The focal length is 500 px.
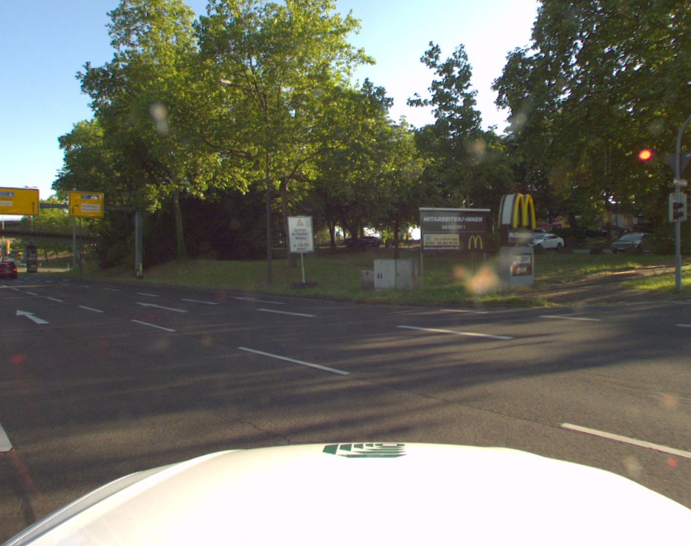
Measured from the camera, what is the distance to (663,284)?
16.0 metres

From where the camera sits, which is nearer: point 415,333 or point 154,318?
point 415,333

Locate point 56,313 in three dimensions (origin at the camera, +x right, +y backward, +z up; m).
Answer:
(-9.00, -15.93, -1.23)

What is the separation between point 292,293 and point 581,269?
45.2ft

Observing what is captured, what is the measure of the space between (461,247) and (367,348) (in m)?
10.5

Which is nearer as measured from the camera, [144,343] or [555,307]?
[144,343]

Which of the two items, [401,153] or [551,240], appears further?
[551,240]

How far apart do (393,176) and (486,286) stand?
38.7 feet

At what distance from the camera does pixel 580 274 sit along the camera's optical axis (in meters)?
21.0

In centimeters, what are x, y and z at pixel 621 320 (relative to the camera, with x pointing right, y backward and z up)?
(610, -1096, -101)

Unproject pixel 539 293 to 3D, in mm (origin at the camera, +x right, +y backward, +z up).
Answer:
(6463, -16472, -654)

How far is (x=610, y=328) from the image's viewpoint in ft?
31.9

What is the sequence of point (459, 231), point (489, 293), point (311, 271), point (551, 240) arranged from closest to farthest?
1. point (489, 293)
2. point (459, 231)
3. point (311, 271)
4. point (551, 240)

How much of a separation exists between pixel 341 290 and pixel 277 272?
10.5 meters

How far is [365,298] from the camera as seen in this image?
17.6m

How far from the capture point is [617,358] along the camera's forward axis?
6.97 meters

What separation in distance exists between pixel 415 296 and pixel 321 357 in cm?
895

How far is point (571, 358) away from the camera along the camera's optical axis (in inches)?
280

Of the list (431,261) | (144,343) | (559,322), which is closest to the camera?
(144,343)

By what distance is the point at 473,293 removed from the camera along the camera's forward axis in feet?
52.4

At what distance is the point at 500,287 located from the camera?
1756 cm

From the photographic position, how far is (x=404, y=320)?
479 inches

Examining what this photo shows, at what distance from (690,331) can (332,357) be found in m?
6.56
